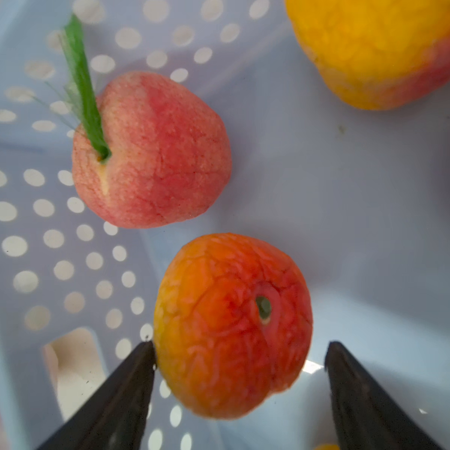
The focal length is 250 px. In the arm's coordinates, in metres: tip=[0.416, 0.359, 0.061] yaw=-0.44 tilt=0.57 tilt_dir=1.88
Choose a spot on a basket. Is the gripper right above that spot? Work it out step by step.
Basket: at (350, 186)
Spot straight below the gripper: (239, 359)
Gap right in the image ~ 0.036 m
Gap up in the image ~ 0.061 m
Image right, in the arm's axes = (cos(yaw), sin(yaw)) = (cos(-0.44), sin(-0.44)) = (0.905, -0.426)
Image up, in the arm's axes = (-sin(yaw), cos(yaw)) = (0.426, 0.905)
Move = gap right * image right + gap up * image up = 0.036 * (0.905, -0.426) + 0.061 * (0.426, 0.905) = (0.059, 0.040) m
New position = tip + move = (0.416, 0.359) + (0.059, 0.040) = (0.475, 0.399) m
Length of the move = sqrt(0.059**2 + 0.040**2) = 0.071 m
Lined up (within 0.02 m)? 0.071 >= 0.02, so no
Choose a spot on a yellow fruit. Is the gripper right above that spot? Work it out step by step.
Yellow fruit: at (385, 49)
Spot straight below the gripper: (239, 359)
Gap right in the image ~ 0.043 m
Gap up in the image ~ 0.089 m
Image right, in the arm's axes = (cos(yaw), sin(yaw)) = (cos(-0.44), sin(-0.44)) = (0.905, -0.426)
Image up, in the arm's axes = (-sin(yaw), cos(yaw)) = (0.426, 0.905)
Move = gap right * image right + gap up * image up = 0.043 * (0.905, -0.426) + 0.089 * (0.426, 0.905) = (0.077, 0.062) m
New position = tip + move = (0.416, 0.359) + (0.077, 0.062) = (0.493, 0.421) m
Length of the move = sqrt(0.077**2 + 0.062**2) = 0.099 m
Lined up (within 0.02 m)? 0.099 >= 0.02, so no
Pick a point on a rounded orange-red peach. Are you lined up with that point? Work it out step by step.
Rounded orange-red peach: at (232, 314)
Spot straight below the gripper: (239, 359)
Gap right in the image ~ 0.005 m, ignoring height (the point only appears left of the landing spot because of the viewpoint)
Gap up in the image ~ 0.023 m
Image right, in the arm's axes = (cos(yaw), sin(yaw)) = (cos(-0.44), sin(-0.44)) = (0.905, -0.426)
Image up, in the arm's axes = (-sin(yaw), cos(yaw)) = (0.426, 0.905)
Move = gap right * image right + gap up * image up = 0.005 * (0.905, -0.426) + 0.023 * (0.426, 0.905) = (0.014, 0.019) m
New position = tip + move = (0.416, 0.359) + (0.014, 0.019) = (0.430, 0.378) m
Length of the move = sqrt(0.014**2 + 0.019**2) = 0.024 m
Lined up (within 0.02 m)? 0.024 >= 0.02, so no
